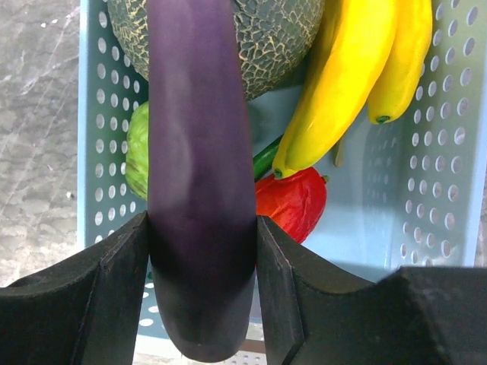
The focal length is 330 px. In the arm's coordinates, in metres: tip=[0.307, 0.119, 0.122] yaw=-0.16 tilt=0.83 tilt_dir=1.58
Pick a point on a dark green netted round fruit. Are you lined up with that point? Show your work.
Dark green netted round fruit: at (277, 23)
Spot straight below the gripper: (204, 222)
Gap right in the picture: about 0.031 m
Gap up in the picture: about 0.090 m
Picture right, in the arm's axes = (cos(yaw), sin(yaw)) = (cos(-0.16), sin(-0.16)) = (0.987, -0.159)
Picture up, in the arm's axes = (-sin(yaw), cos(yaw)) = (0.159, 0.987)
Move = gap right * picture right + gap up * picture up = 0.031 * (0.987, -0.159) + 0.090 * (0.159, 0.987) = (0.045, 0.084) m
Goal = tip + move = (0.307, 0.119) + (0.045, 0.084) = (0.352, 0.203) m
Length of the move = sqrt(0.045^2 + 0.084^2) = 0.095 m
Lined up (within 0.02 m)? 0.095 >= 0.02, so no
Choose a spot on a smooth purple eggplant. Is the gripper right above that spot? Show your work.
Smooth purple eggplant: at (201, 199)
Spot straight below the gripper: (204, 222)
Gap right in the picture: about 0.006 m
Gap up in the picture: about 0.014 m
Picture right, in the arm's axes = (cos(yaw), sin(yaw)) = (cos(-0.16), sin(-0.16)) = (0.987, -0.159)
Picture up, in the arm's axes = (-sin(yaw), cos(yaw)) = (0.159, 0.987)
Move = gap right * picture right + gap up * picture up = 0.006 * (0.987, -0.159) + 0.014 * (0.159, 0.987) = (0.008, 0.013) m
Goal = tip + move = (0.307, 0.119) + (0.008, 0.013) = (0.315, 0.132) m
Length of the move = sqrt(0.008^2 + 0.013^2) = 0.015 m
Lined up (within 0.02 m)? 0.015 < 0.02, so yes
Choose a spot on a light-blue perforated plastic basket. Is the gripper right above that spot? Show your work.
Light-blue perforated plastic basket: at (400, 218)
Spot straight below the gripper: (204, 222)
Gap right in the picture: about 0.117 m
Gap up in the picture: about -0.012 m
Picture right, in the arm's axes = (cos(yaw), sin(yaw)) = (cos(-0.16), sin(-0.16)) = (0.987, -0.159)
Picture up, in the arm's axes = (-sin(yaw), cos(yaw)) = (0.159, 0.987)
Move = gap right * picture right + gap up * picture up = 0.117 * (0.987, -0.159) + (-0.012) * (0.159, 0.987) = (0.114, -0.030) m
Goal = tip + move = (0.307, 0.119) + (0.114, -0.030) = (0.421, 0.089) m
Length of the move = sqrt(0.114^2 + (-0.030)^2) = 0.118 m
Lined up (within 0.02 m)? 0.118 >= 0.02, so no
